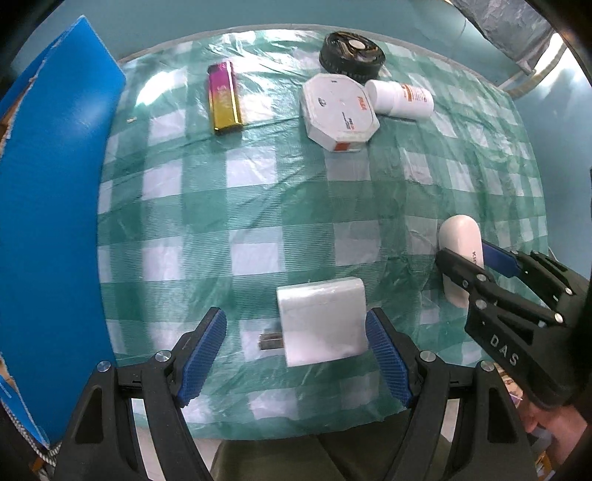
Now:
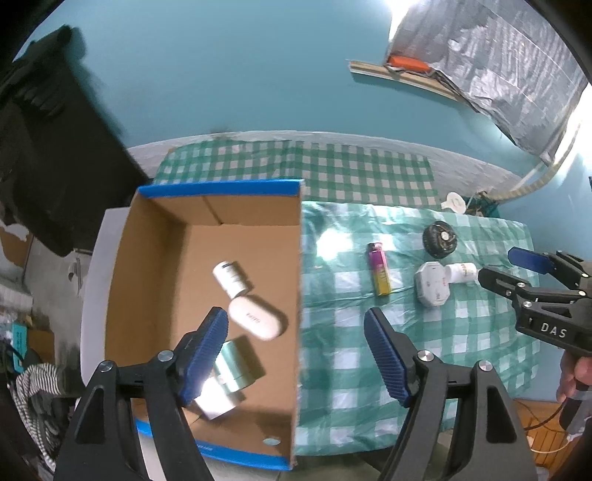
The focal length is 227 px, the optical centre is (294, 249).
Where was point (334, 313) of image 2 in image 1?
[142, 179]
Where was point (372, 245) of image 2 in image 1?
[215, 67]
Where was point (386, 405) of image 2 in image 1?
[260, 362]
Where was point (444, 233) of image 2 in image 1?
[355, 42]
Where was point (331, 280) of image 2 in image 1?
[146, 130]
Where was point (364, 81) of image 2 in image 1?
out of view
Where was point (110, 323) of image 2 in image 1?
out of view
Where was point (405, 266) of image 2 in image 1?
[280, 89]
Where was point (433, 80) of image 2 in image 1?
out of view
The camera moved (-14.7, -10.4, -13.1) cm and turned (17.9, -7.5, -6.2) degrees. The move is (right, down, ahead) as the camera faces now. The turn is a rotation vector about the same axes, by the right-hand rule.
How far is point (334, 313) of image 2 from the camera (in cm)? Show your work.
In image 1: (142, 179)
Lens distortion: too large to triangulate
Estimated depth: about 29.6 cm
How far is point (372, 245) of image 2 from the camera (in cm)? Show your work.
In image 1: (215, 67)
Lens distortion: too large to triangulate
Estimated depth: about 32.0 cm
